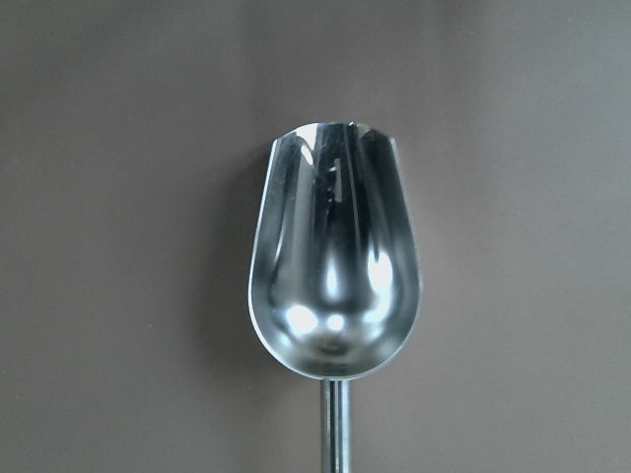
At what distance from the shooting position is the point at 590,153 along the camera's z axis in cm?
30.7

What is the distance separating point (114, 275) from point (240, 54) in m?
0.180

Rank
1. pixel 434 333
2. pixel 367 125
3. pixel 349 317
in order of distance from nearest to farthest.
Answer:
pixel 349 317 → pixel 367 125 → pixel 434 333

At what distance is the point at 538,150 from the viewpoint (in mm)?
309

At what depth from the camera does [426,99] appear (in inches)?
12.19

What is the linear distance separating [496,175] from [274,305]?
0.570ft

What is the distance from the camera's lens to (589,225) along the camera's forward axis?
0.311 m

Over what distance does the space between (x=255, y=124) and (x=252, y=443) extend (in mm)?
231

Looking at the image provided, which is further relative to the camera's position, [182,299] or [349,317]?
[182,299]

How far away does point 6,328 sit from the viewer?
1.102 ft

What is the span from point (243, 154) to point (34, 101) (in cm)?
15.3

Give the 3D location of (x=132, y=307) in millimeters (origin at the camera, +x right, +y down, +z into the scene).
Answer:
(-133, 53, 330)

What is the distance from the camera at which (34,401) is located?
0.339m

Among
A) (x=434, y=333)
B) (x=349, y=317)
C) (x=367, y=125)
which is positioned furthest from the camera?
(x=434, y=333)

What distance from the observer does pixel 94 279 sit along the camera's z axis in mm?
330

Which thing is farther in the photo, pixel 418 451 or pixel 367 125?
pixel 418 451

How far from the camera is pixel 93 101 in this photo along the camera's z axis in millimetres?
320

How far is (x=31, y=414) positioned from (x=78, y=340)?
0.229ft

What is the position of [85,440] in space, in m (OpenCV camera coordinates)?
(-0.173, 0.154, 0.340)

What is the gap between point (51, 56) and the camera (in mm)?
318

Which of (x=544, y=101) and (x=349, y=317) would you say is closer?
(x=349, y=317)

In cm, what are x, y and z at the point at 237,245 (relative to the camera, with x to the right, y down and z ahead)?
(-5.6, 0.8, 32.3)

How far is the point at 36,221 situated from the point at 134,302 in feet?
0.300
